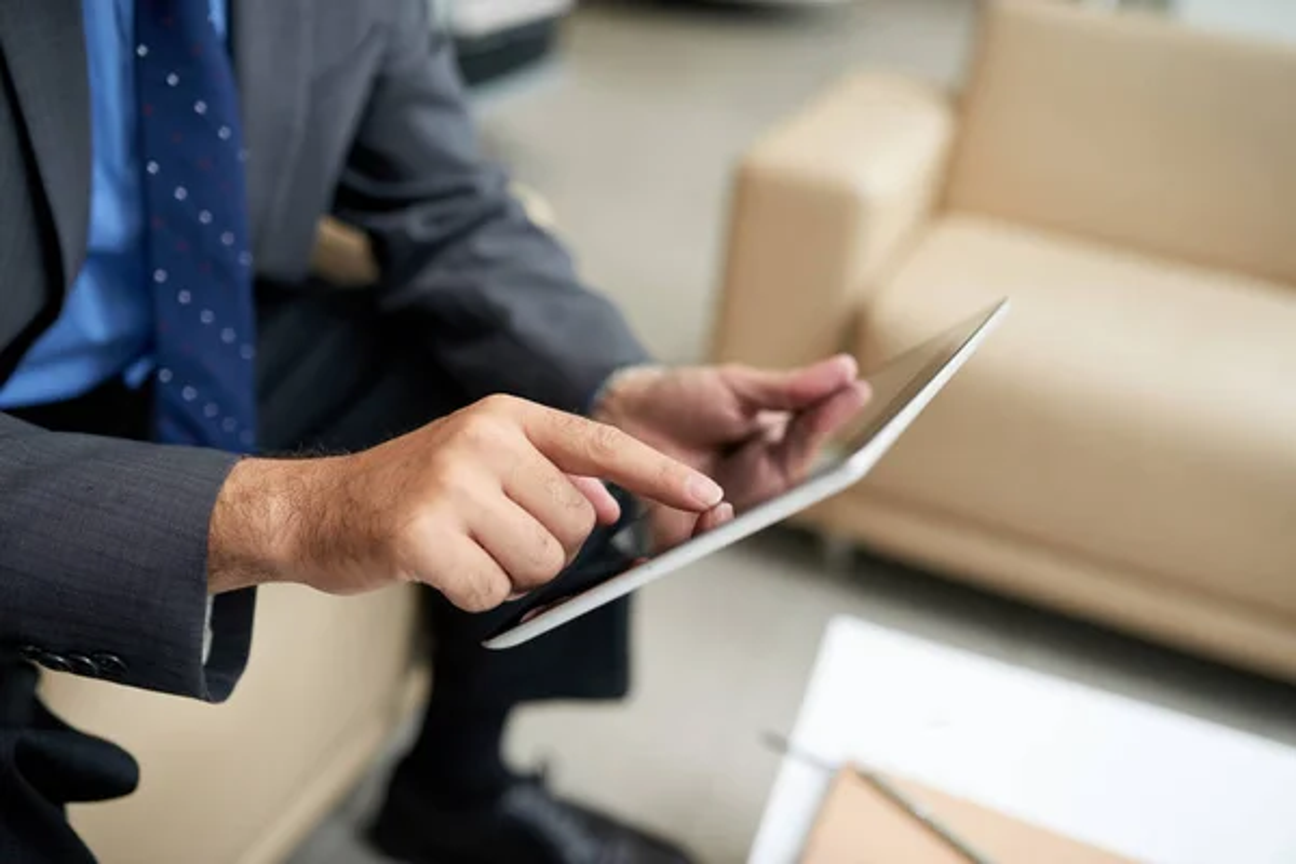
At its longest, the tablet computer measures roughly twenty-two centimetres.
